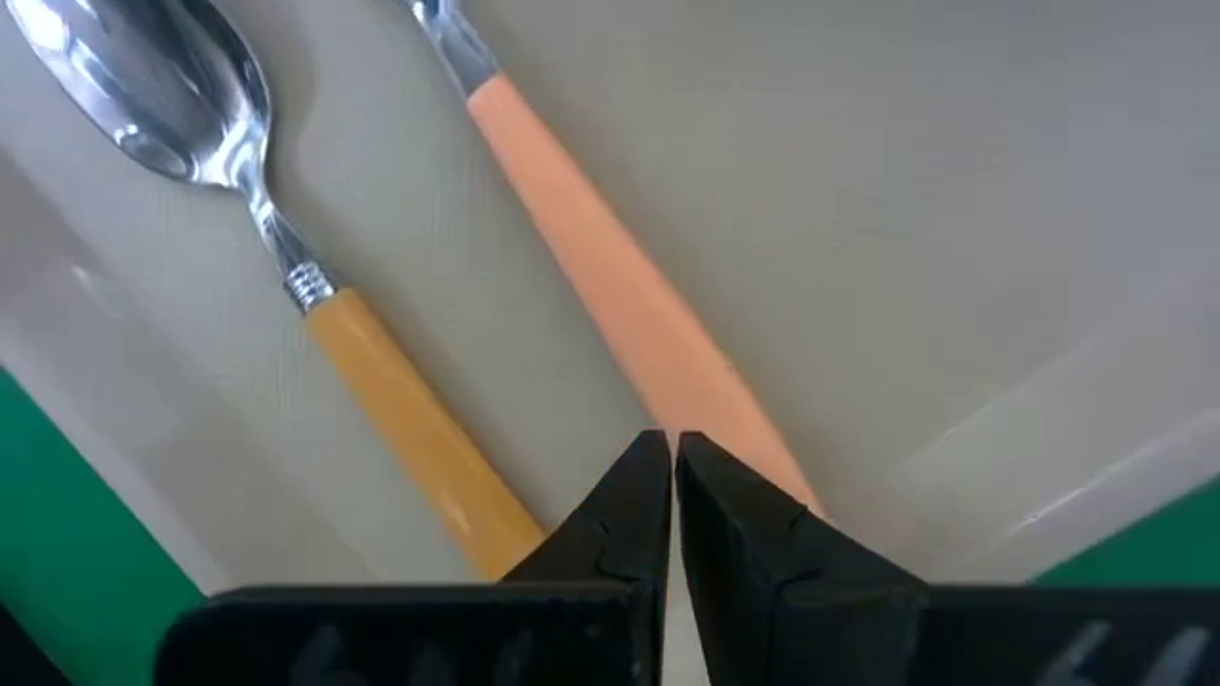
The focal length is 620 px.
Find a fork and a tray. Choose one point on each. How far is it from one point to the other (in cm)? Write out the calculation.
Fork: at (610, 286), depth ≈ 12.9 cm
Tray: at (992, 229), depth ≈ 12.6 cm
Gap in the image plane ≈ 7.9 cm
Depth gap = 12.9 - 12.6 = 0.3 cm
Straight-line distance = sqrt(gap in the image plane^2 + depth gap^2) = sqrt(7.9^2 + 0.3^2) = 7.9 cm
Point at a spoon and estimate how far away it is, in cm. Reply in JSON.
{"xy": [288, 250], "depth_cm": 14.9}
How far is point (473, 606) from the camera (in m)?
0.035
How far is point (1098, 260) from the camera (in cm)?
12.2
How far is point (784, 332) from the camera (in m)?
0.137
